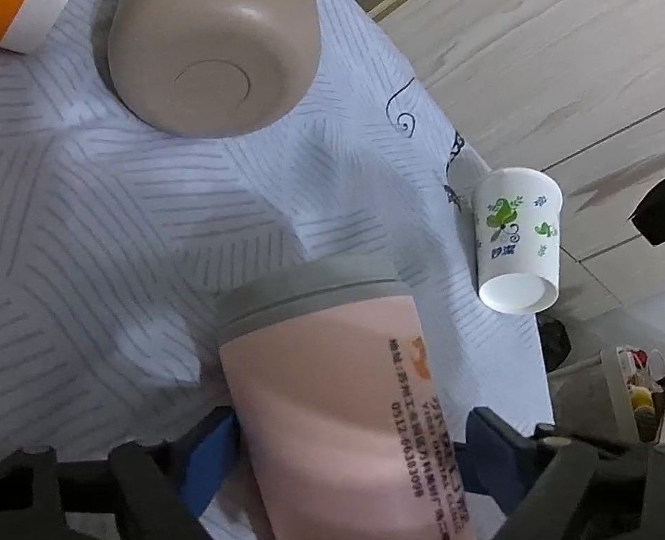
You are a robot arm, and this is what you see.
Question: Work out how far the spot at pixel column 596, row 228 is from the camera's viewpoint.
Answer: 922 millimeters.

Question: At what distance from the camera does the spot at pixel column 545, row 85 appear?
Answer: 614 millimeters.

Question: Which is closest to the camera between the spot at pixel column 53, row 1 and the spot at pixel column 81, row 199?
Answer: The spot at pixel column 53, row 1.

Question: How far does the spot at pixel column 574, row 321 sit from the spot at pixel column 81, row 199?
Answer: 1446 millimeters.

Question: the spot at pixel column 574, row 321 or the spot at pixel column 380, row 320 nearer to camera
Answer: The spot at pixel column 380, row 320.

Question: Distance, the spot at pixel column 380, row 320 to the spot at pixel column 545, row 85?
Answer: 611 millimeters.

